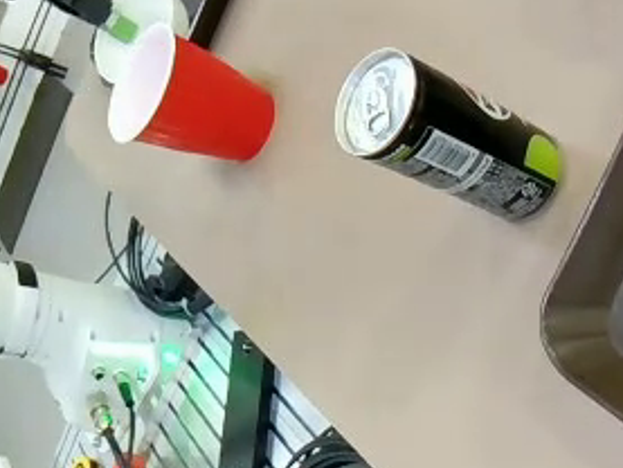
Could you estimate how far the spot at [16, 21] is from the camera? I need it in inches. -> 130.7 inches
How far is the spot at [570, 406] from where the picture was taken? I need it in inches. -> 14.6 inches
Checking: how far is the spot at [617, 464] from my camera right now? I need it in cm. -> 34.3 centimeters
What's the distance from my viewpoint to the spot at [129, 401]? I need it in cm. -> 92.7 centimeters
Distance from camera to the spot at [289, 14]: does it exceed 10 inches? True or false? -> True
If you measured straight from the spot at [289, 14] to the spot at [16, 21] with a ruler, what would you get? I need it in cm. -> 302.9 centimeters
